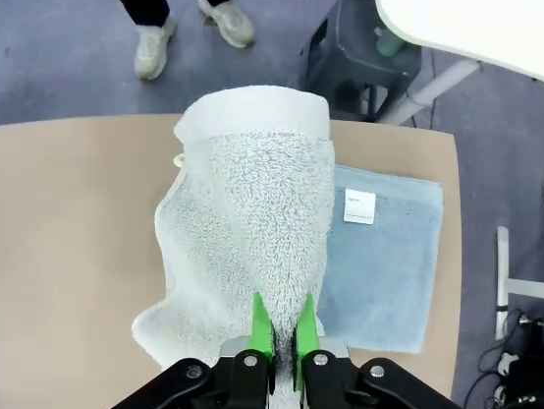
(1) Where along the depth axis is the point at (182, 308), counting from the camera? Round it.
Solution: About 16 centimetres
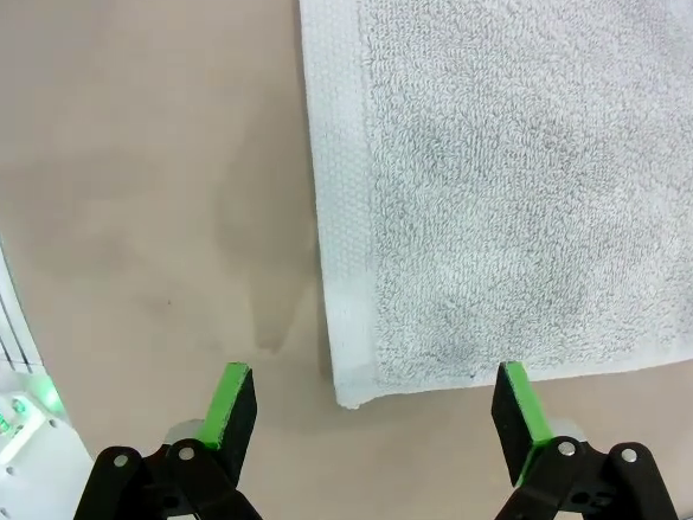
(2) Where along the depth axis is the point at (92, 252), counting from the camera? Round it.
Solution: About 14 centimetres
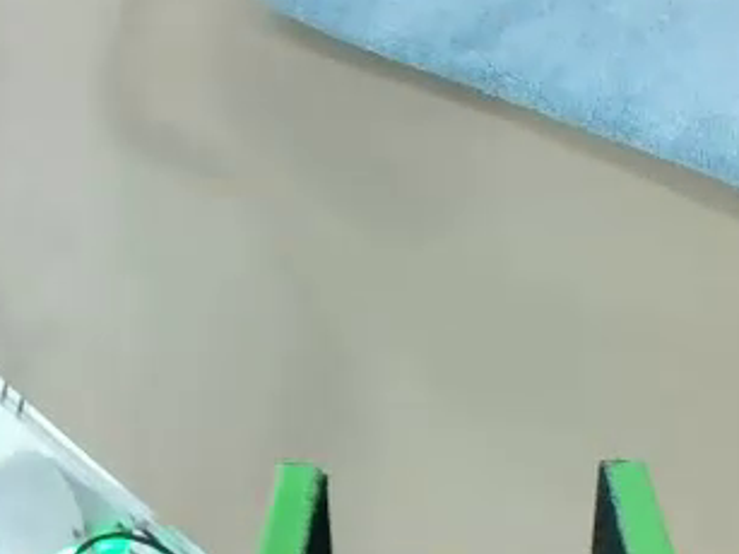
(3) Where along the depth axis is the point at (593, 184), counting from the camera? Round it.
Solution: About 36 centimetres
